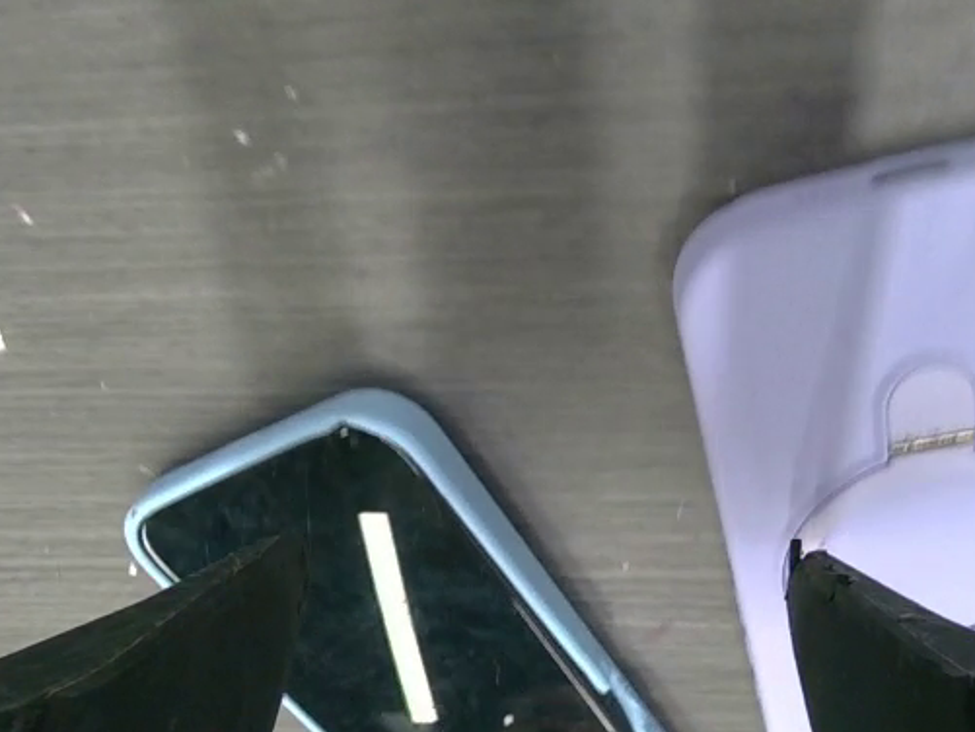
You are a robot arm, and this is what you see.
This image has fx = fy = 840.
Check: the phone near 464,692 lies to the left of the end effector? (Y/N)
Y.
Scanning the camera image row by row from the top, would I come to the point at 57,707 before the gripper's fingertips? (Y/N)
N.
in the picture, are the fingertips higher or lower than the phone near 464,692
Higher.
